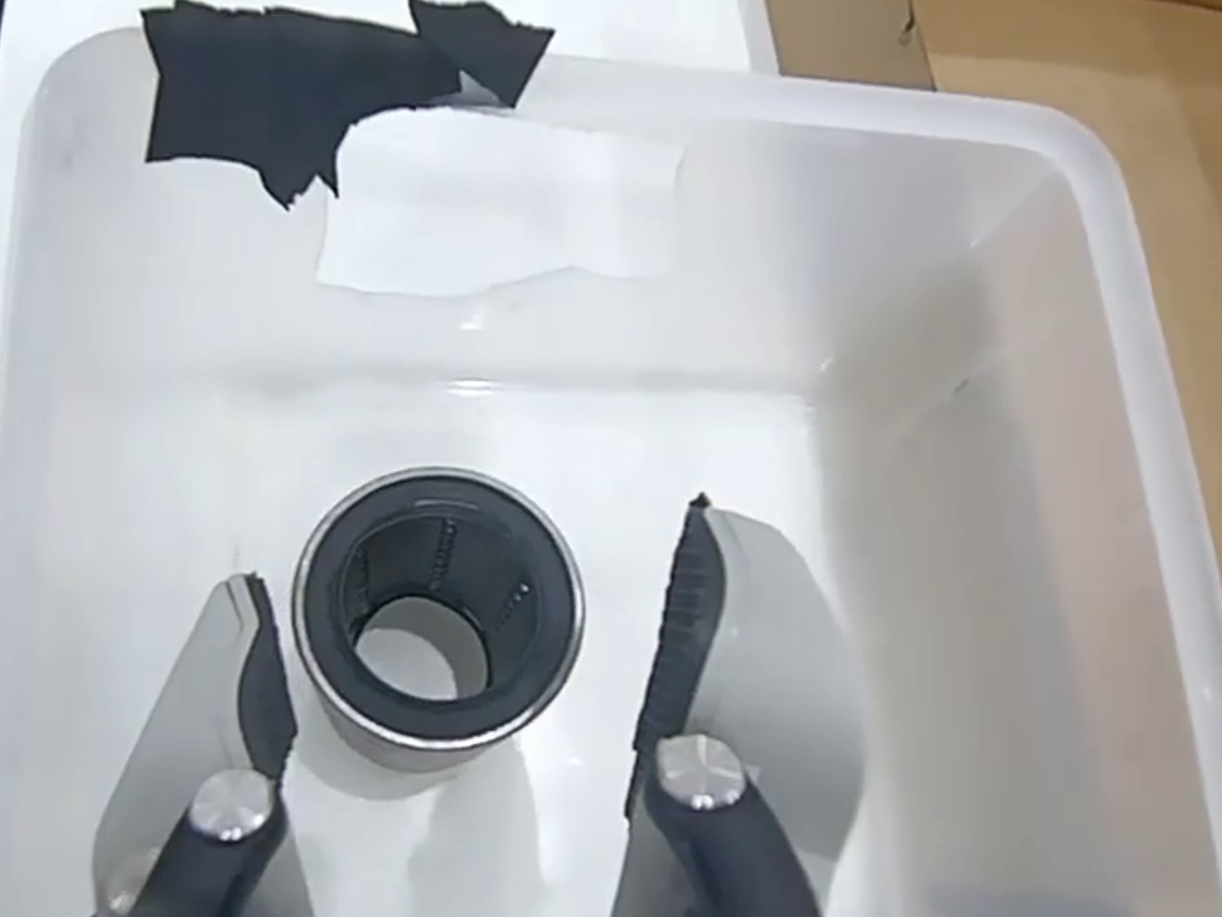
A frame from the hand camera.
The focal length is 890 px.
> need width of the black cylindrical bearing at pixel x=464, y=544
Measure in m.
around 0.050 m
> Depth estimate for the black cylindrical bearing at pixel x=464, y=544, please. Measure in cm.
around 17.4 cm
